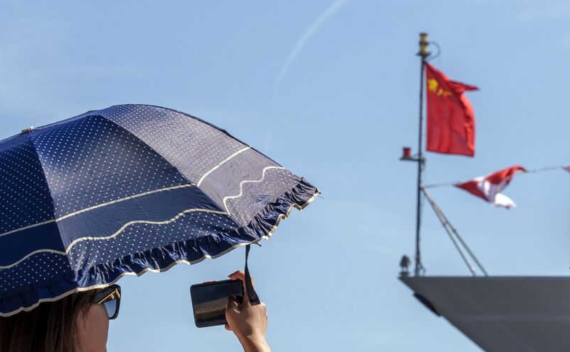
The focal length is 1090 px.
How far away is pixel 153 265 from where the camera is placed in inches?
76.6

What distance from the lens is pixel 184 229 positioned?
203 cm

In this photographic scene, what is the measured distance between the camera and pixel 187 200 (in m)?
2.11

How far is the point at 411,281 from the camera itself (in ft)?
45.6

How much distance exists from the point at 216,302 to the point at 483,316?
11961 millimetres

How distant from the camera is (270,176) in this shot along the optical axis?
2335mm

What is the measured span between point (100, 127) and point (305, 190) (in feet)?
1.46

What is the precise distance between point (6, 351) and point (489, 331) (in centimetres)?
1217

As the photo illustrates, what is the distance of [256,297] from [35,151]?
520 mm

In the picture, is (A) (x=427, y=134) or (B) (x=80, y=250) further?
(A) (x=427, y=134)

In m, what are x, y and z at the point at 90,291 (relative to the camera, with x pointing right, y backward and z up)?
(-0.35, -1.97, -0.21)

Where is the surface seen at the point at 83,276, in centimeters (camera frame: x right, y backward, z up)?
(-34, -188, -17)

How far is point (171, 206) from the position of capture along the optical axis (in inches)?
82.0

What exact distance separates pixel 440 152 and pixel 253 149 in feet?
37.7

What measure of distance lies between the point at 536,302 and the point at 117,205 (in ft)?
38.1

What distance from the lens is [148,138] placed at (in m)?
2.22

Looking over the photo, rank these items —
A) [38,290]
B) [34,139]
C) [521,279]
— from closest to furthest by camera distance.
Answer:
[38,290]
[34,139]
[521,279]

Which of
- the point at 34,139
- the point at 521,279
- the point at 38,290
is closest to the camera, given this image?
the point at 38,290

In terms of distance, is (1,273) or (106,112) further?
(106,112)

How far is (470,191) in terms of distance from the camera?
43.1 feet

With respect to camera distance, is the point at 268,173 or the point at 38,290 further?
the point at 268,173

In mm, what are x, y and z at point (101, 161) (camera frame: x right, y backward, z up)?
(-357, -2148, 28)

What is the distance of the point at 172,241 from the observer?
6.55 ft
